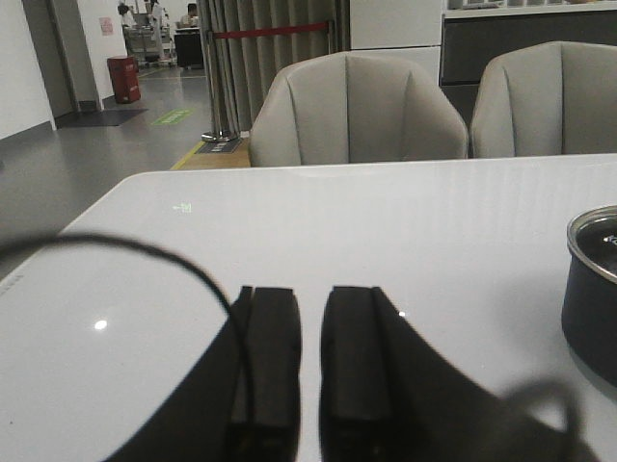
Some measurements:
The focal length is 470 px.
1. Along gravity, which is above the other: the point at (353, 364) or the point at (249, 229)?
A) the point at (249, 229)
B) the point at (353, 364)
B
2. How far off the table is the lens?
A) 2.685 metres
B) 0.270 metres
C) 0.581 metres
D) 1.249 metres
B
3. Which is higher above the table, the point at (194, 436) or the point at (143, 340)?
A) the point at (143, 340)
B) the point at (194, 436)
B
